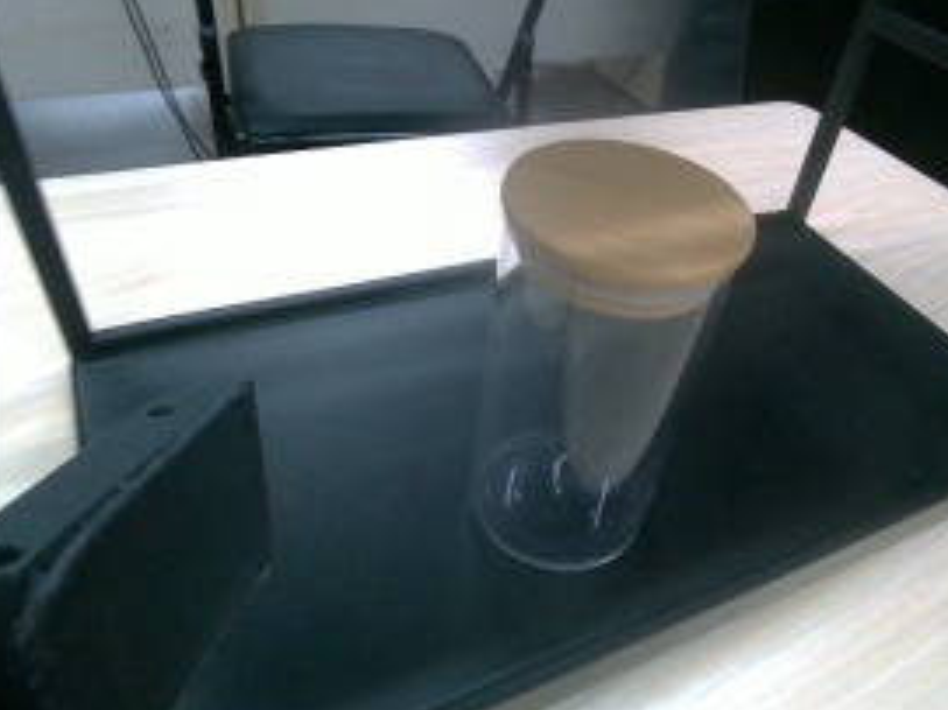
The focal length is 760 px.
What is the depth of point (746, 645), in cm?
25.9
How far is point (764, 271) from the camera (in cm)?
42.3
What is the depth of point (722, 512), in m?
0.289
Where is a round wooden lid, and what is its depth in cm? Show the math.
Location: (631, 225)
Endpoints: (503, 199), (744, 259)
Size in pixels = sqrt((744 - 503)^2 + (259 - 199)^2) = 248 px
Real size: about 6.2 cm
Distance from the camera = focal length * real size / size in pixels = 760 * 6.2 / 248 = 19.0 cm
